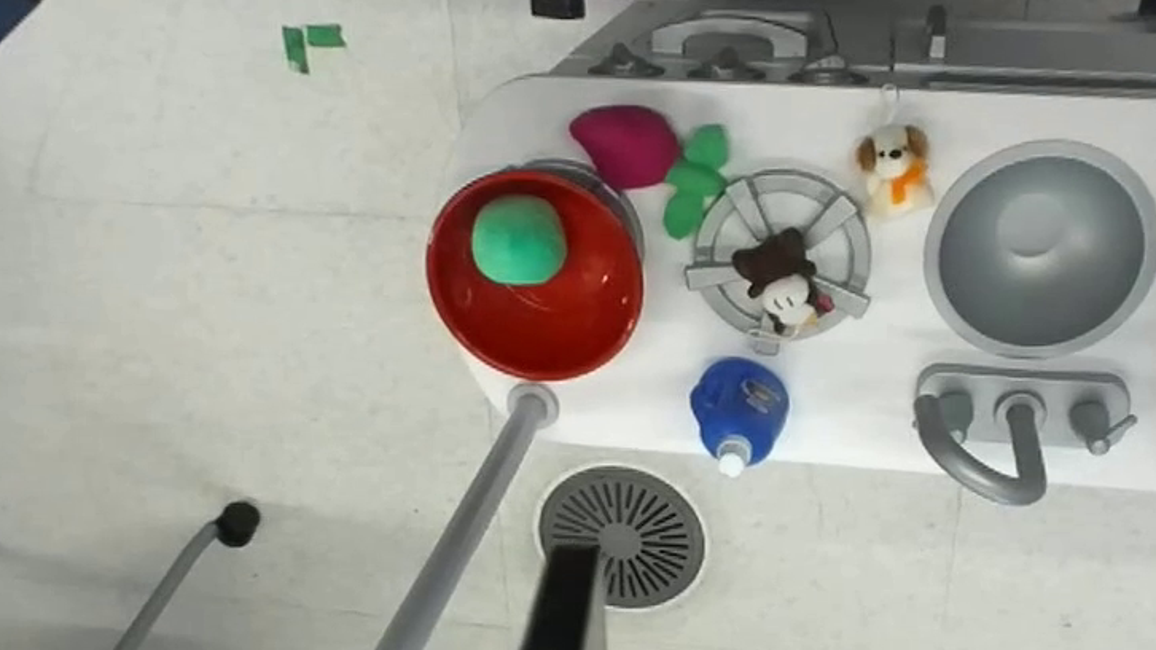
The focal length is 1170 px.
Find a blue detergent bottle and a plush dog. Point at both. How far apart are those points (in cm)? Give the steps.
Blue detergent bottle: at (739, 402), depth ~ 88.5 cm
Plush dog: at (895, 172), depth ~ 80.8 cm
Gap in the image plane ~ 18.8 cm
Depth gap = 88.5 - 80.8 = 7.7 cm
Total distance = sqrt(gap in the image plane**2 + depth gap**2) = sqrt(18.8**2 + 7.7**2) = 20.3 cm
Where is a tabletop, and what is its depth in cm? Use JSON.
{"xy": [859, 402], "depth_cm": 93.1}
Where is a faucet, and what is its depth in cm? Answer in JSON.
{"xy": [1027, 450], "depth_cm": 83.1}
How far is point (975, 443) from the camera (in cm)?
92.4
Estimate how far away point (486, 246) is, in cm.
84.2
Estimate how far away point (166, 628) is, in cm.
185.7
